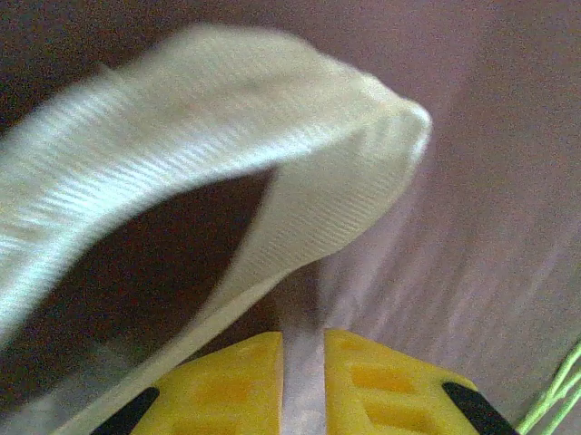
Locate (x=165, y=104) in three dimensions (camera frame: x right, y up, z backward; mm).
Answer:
(-20, 18, -55)

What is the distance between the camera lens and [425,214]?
0.10 m

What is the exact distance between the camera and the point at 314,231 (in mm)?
81

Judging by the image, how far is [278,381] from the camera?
0.258 ft

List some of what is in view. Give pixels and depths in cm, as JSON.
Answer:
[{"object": "cream ribbon", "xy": [227, 136], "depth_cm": 6.0}]

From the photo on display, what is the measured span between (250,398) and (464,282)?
10.2cm

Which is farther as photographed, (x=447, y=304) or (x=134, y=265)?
(x=447, y=304)

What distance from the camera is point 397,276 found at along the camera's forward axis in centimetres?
11.1

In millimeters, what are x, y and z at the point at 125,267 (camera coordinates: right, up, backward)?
(-32, -10, -68)

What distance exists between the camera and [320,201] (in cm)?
7.8

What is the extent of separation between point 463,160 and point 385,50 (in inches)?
1.77

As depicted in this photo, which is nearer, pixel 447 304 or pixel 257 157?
pixel 257 157

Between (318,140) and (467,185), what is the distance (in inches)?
2.49

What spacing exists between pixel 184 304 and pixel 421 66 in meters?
0.08

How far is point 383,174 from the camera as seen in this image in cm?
8.3

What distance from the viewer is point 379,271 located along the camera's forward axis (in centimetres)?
10.6

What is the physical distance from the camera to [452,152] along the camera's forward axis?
0.10 metres

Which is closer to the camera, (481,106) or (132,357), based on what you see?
(132,357)
